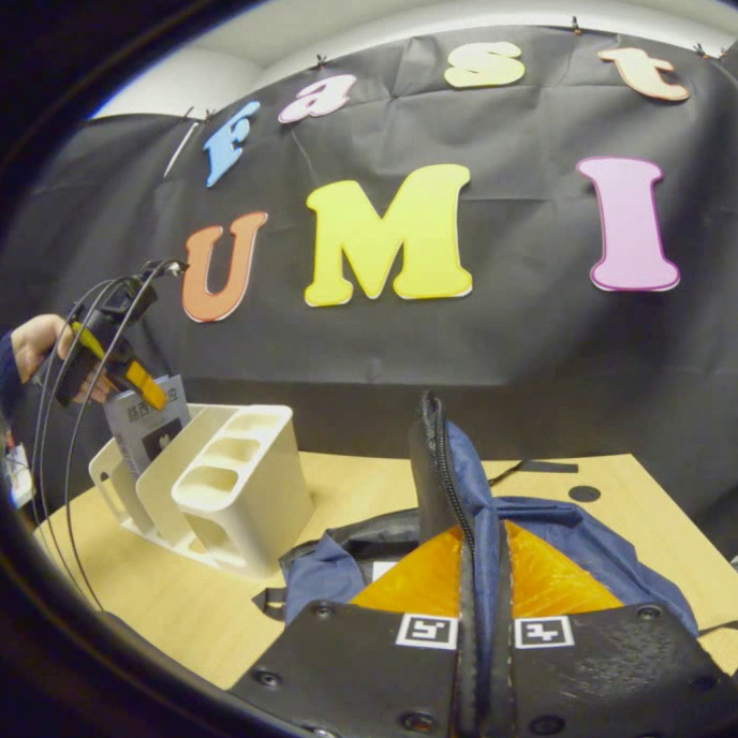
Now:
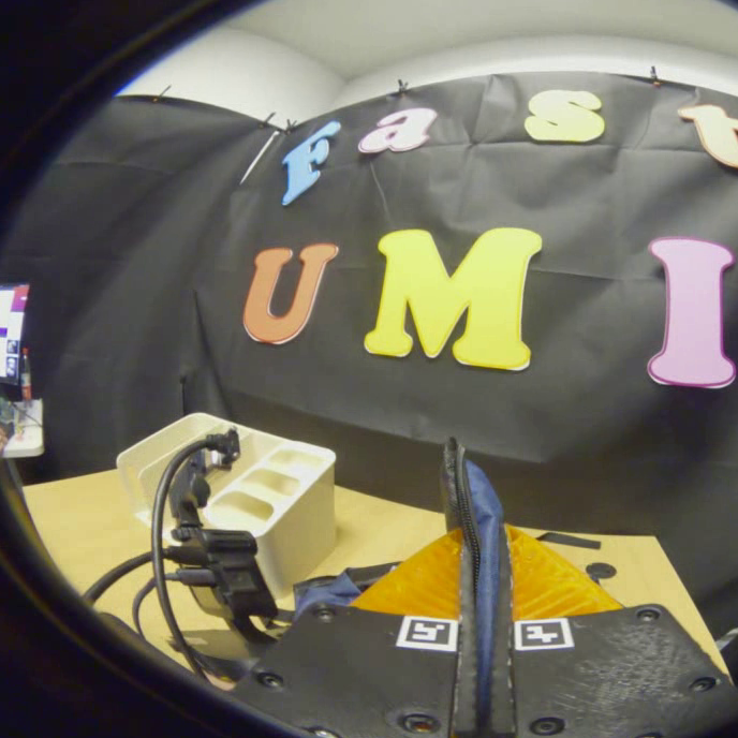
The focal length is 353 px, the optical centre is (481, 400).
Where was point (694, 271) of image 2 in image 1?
[624, 185]
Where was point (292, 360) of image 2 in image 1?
[236, 332]
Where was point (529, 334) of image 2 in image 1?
[468, 259]
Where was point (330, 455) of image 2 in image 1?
[287, 411]
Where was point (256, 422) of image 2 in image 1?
[210, 398]
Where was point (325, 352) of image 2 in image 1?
[267, 316]
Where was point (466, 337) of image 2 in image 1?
[405, 272]
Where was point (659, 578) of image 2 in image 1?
[647, 499]
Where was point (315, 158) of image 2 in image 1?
[236, 137]
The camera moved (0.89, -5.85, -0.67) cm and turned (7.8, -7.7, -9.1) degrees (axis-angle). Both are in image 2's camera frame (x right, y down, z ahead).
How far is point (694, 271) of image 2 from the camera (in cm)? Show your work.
Same point in image 1: (624, 185)
Lens distortion: too large to triangulate
Depth by eye: about 49.7 cm
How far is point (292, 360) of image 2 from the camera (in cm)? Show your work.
Same point in image 1: (236, 332)
Lens distortion: too large to triangulate
Depth by eye: about 75.9 cm
